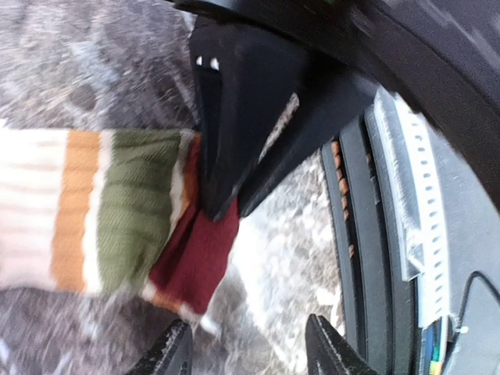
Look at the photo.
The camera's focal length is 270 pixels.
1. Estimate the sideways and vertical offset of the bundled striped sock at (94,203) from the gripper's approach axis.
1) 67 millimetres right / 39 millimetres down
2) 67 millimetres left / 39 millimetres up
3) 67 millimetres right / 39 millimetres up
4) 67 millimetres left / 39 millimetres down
2
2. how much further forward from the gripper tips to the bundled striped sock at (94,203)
30 millimetres
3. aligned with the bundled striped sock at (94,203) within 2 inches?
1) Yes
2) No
2
